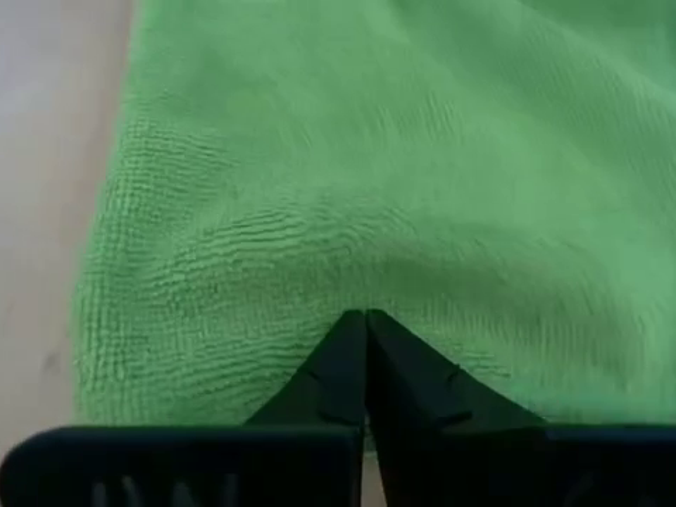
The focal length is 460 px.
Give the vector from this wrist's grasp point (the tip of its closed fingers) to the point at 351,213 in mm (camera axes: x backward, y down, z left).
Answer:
(-3, -30, 1)

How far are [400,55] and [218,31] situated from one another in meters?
0.056

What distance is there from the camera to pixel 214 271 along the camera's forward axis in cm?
10.4

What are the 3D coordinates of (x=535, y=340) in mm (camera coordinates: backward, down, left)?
(-111, 21, -47)

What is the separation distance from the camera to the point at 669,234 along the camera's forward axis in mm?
127

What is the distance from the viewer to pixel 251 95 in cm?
12.9

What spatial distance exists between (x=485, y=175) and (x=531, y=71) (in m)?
0.044

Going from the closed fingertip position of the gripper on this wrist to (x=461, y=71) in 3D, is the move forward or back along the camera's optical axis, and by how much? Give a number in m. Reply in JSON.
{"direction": "forward", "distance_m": 0.035}

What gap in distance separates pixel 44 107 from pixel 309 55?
0.079m

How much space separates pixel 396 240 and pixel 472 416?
0.057 m

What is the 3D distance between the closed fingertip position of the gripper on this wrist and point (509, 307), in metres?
0.038

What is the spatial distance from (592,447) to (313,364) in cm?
4.7

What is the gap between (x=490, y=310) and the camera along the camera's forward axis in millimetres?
112

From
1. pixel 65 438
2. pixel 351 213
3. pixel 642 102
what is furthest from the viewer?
pixel 642 102

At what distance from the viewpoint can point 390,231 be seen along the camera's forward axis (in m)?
0.112

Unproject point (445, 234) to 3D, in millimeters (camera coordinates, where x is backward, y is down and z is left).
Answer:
(-115, -5, -26)

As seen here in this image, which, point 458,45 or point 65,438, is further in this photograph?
point 458,45

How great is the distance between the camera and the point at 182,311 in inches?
3.98

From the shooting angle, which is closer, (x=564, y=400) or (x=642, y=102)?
(x=564, y=400)

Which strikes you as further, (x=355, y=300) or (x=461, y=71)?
(x=461, y=71)

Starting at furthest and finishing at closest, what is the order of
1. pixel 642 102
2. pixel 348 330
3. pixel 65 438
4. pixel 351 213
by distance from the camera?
pixel 642 102 > pixel 351 213 > pixel 348 330 > pixel 65 438

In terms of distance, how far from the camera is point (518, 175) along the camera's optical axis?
0.425 feet

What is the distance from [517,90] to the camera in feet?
0.471

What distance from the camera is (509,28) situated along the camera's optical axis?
149 millimetres

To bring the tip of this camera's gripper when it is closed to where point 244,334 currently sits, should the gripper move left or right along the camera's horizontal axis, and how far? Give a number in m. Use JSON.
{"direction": "left", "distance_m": 0.025}

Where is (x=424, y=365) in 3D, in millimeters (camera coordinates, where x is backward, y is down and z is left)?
(-76, 19, -14)

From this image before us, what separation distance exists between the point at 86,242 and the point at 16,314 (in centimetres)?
2.4
